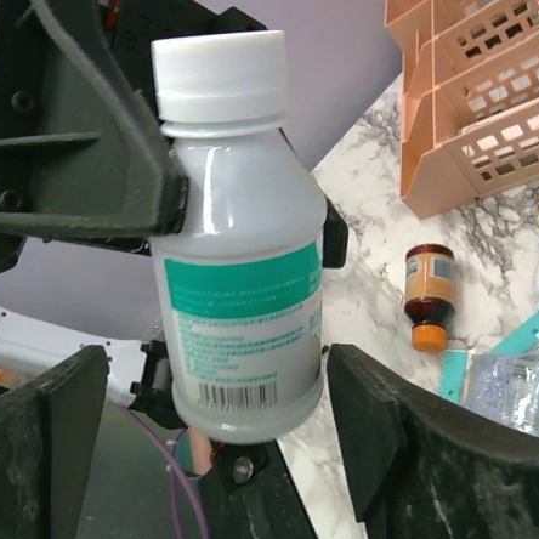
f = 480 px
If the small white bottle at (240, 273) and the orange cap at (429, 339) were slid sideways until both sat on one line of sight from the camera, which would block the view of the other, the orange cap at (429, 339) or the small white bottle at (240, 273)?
the small white bottle
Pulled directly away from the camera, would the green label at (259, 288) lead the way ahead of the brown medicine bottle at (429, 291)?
no
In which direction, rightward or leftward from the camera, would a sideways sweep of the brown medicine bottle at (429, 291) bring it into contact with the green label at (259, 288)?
leftward
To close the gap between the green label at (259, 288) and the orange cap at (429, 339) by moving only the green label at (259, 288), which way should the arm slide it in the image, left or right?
right
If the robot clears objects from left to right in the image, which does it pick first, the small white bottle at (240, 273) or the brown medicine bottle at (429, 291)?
the small white bottle
